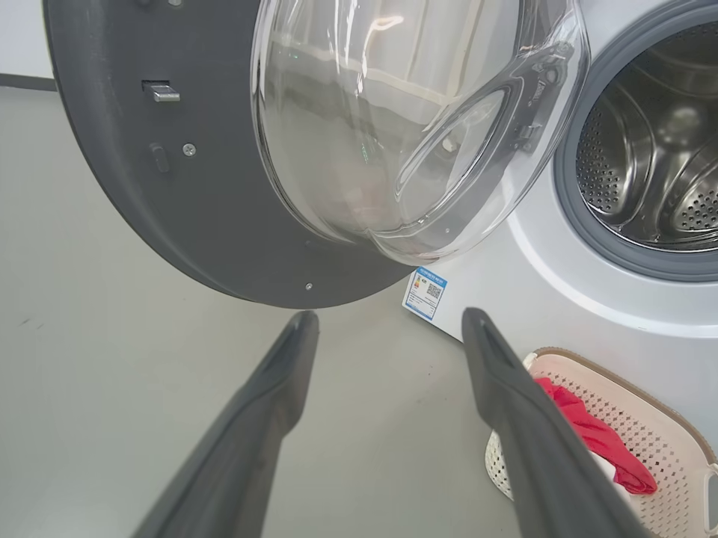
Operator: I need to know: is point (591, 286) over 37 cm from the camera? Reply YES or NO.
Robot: YES.
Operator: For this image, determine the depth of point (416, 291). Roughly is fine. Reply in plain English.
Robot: It's roughly 69 cm from the lens.
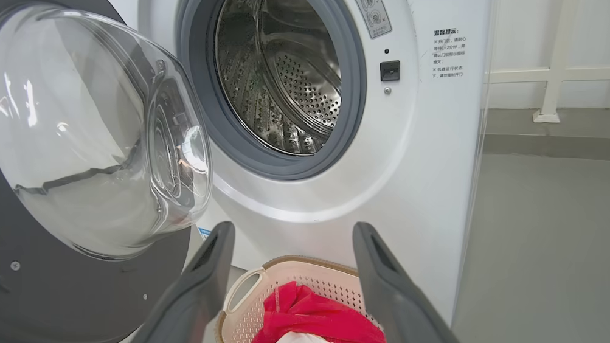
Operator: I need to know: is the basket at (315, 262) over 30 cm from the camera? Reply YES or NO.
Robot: YES.
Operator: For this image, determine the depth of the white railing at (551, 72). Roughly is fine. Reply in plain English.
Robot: It's roughly 104 cm from the lens.
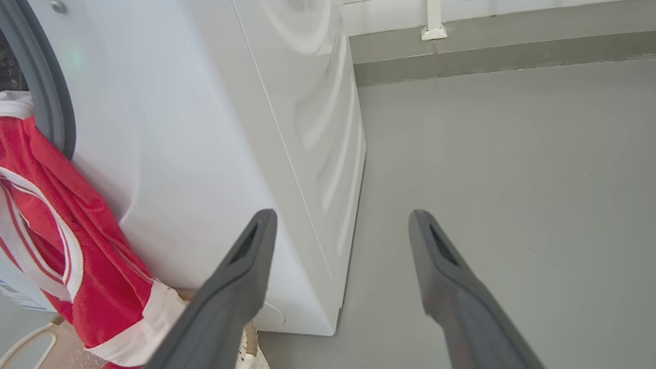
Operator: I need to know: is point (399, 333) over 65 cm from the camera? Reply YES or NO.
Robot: NO.
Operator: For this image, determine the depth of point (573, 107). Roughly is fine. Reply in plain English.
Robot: It's roughly 75 cm from the lens.
